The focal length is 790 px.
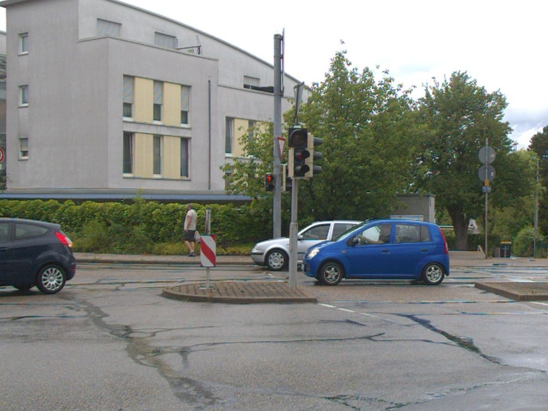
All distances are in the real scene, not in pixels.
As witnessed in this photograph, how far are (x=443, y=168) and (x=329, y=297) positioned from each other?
125 feet

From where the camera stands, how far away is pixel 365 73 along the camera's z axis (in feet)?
98.8

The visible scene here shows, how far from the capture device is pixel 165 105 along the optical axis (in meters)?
43.8

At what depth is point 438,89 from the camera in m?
52.3

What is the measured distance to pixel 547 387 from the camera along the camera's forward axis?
752 cm

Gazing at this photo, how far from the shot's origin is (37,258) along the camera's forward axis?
15.8 meters

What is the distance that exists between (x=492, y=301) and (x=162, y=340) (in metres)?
7.10

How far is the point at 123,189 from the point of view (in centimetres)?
4153

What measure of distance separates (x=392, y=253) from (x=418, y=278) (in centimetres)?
82

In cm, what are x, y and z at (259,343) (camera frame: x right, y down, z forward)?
(-19, 167, 1007)

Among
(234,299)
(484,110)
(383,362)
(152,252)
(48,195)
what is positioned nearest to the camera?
(383,362)

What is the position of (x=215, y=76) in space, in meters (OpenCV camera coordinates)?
(-3.38, -7.13, 46.82)

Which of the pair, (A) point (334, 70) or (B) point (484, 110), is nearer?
(A) point (334, 70)

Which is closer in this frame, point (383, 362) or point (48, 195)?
point (383, 362)

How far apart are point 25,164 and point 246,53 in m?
15.6

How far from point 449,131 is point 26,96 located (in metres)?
24.8

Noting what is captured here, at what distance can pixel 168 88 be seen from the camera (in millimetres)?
43991

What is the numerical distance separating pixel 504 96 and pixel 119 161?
2549 cm

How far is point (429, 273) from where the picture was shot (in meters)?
18.0

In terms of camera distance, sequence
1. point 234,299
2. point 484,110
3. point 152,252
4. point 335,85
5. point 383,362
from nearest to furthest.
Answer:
point 383,362 → point 234,299 → point 335,85 → point 152,252 → point 484,110

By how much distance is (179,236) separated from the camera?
30.1m

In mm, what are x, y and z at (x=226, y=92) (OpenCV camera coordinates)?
(-2775, -6408, 47529)

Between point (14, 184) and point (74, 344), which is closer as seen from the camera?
point (74, 344)
